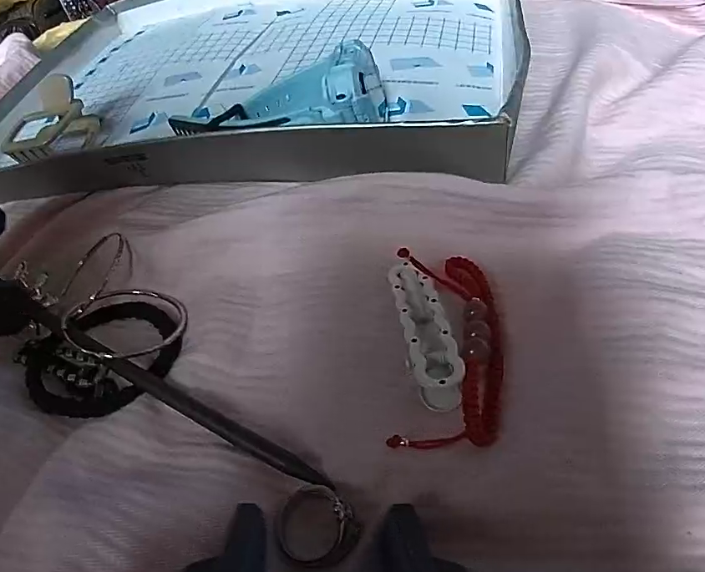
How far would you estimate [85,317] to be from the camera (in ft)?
0.589

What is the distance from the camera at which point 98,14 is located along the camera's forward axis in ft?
1.277

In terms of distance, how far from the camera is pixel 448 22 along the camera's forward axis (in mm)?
302

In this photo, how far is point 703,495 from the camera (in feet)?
0.321

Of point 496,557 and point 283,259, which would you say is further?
point 283,259

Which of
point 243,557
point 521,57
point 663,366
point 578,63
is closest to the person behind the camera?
point 243,557

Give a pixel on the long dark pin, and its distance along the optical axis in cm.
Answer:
(198,406), 13.8 cm

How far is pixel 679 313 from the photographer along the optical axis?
13.7cm

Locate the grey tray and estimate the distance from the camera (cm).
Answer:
[247,170], 21.0 cm

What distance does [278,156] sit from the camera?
0.659 ft

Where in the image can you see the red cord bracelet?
(469, 351)

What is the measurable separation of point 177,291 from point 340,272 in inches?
2.36

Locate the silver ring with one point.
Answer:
(320, 533)

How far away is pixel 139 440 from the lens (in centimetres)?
13.2

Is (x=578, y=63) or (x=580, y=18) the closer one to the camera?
(x=578, y=63)

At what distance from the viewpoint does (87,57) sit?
0.379 m

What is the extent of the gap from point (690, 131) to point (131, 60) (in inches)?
14.51

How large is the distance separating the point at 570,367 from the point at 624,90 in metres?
0.173

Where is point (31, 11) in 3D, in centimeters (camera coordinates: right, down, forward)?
(-82.0, -79.6, 104.1)

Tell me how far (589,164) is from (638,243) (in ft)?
0.156

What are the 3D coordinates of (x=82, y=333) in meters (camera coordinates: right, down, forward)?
(-0.096, 0.014, 0.166)
